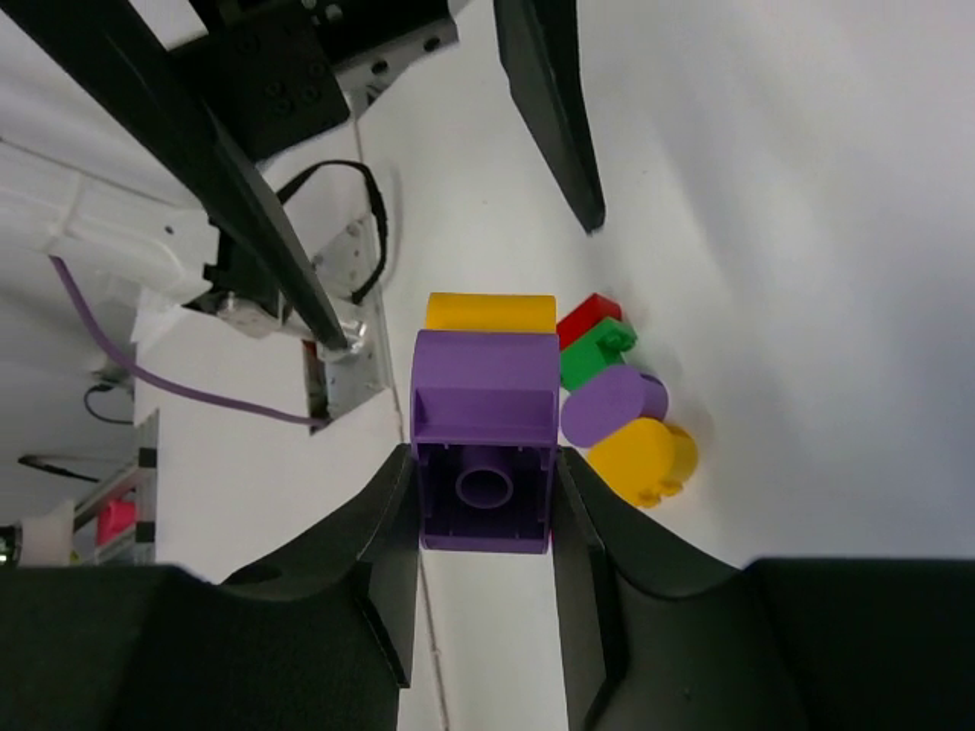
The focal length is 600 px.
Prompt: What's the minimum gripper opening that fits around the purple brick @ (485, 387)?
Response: I'd estimate 3.1 centimeters.

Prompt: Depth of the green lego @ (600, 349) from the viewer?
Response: Approximately 37.9 centimeters.

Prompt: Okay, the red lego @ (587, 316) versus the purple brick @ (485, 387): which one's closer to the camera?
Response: The purple brick is closer.

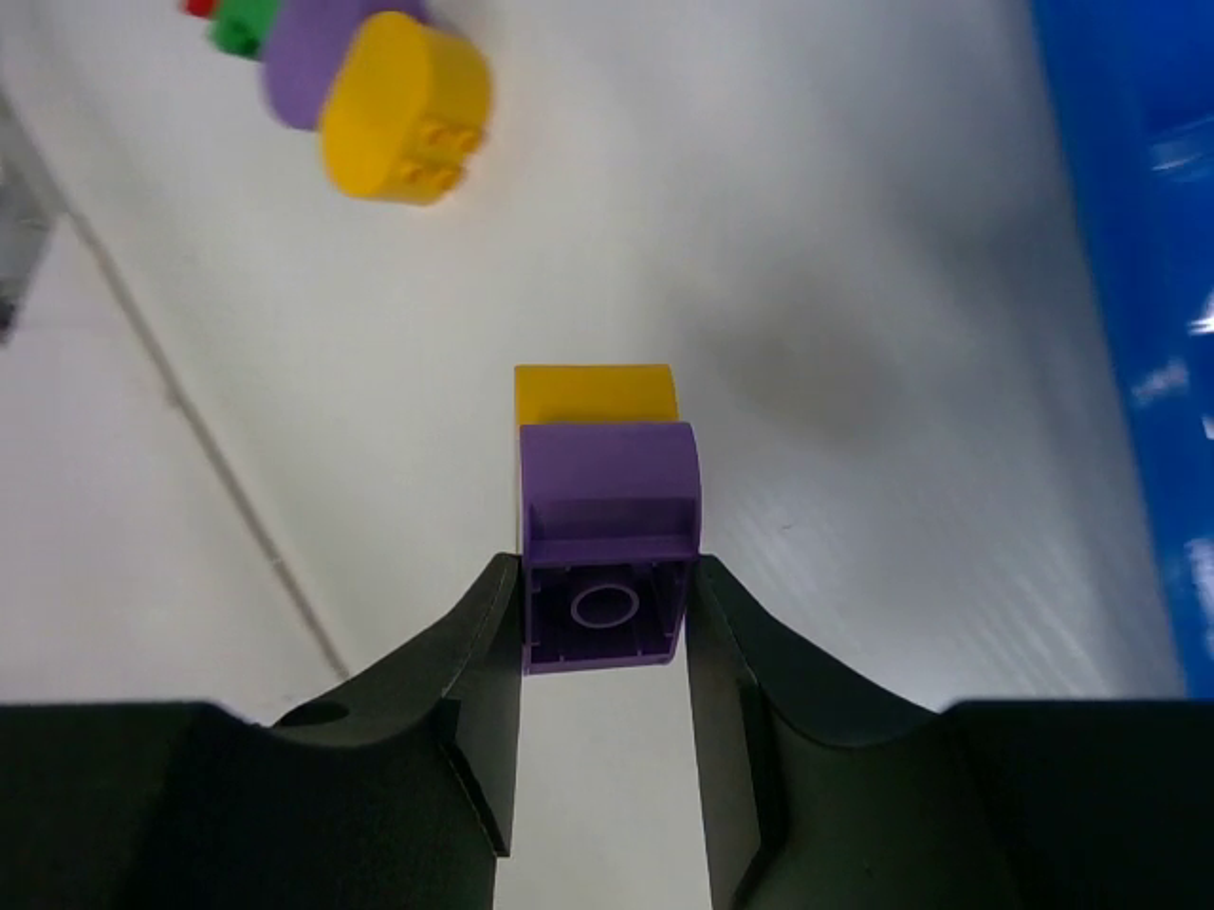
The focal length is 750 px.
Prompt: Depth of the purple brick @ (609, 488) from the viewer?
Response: Approximately 12.9 centimeters.

